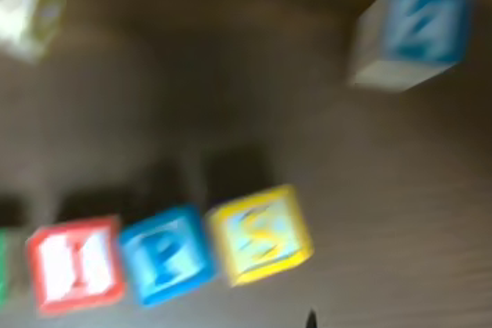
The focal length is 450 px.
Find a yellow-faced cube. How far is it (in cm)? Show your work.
Location: (262, 241)
Endpoints: (218, 249), (302, 221)
Size in the image = sqrt((302 - 218)**2 + (249 - 221)**2) = 89 px
Actual size ~ 3.4 cm
Depth = focal length * actual size / size in the image = 450 * 3.4 / 89 = 17.2 cm
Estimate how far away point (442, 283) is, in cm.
20.9
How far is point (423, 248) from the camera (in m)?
0.208
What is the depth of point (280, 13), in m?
0.201
